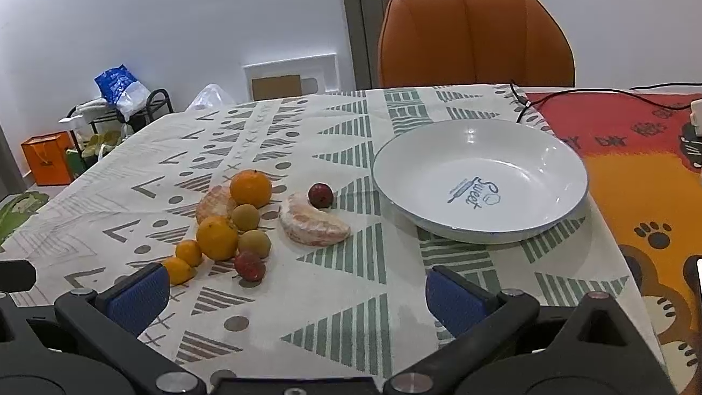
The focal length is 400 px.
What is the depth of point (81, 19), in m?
1.94
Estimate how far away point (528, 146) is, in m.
0.37
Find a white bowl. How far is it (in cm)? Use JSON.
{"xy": [473, 181], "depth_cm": 36.9}
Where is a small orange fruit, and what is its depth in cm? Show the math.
Pixel: (250, 186)
Opposite edges: (230, 183), (271, 192)
Span in the image = sqrt((271 - 230)^2 + (192 - 183)^2) = 42 px
Actual span ≈ 4.2 cm
Distance = focal length * actual span / span in the image = 400 * 4.2 / 42 = 40.0 cm
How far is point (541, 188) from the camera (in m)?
0.33
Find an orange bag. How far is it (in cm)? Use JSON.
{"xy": [43, 152], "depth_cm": 227.2}
